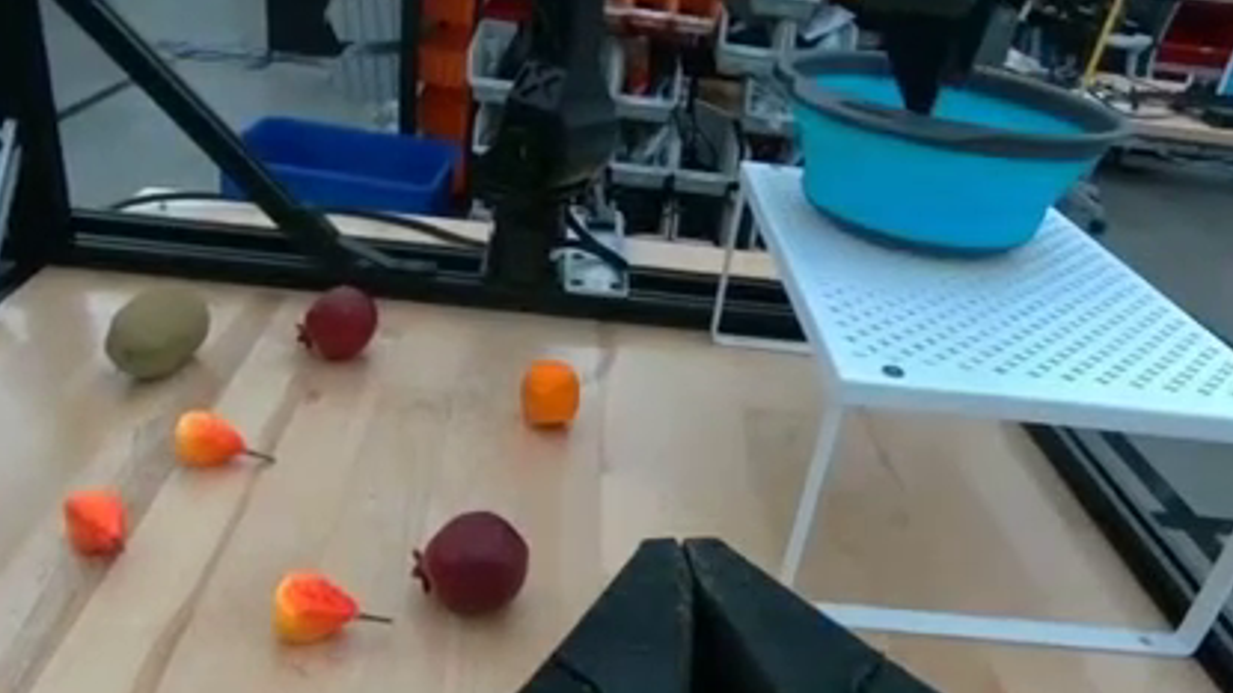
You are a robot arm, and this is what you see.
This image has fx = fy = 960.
To crop the fruit at x=470, y=566 out of the photo while keeping the kiwi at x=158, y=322, which edge should you trim from: bottom or top?
=> bottom
If you read the photo like a line of Hebrew text, does the kiwi come before or after the middle?
=> after
From the camera's view, which side of the fruit at x=470, y=566 faces away from the kiwi, left or right, so a sideways reach there won't hit the kiwi?
=> right
Scrolling through this picture from its lower end, which of the kiwi or the fruit at x=470, y=566 do you come across first?
=> the fruit
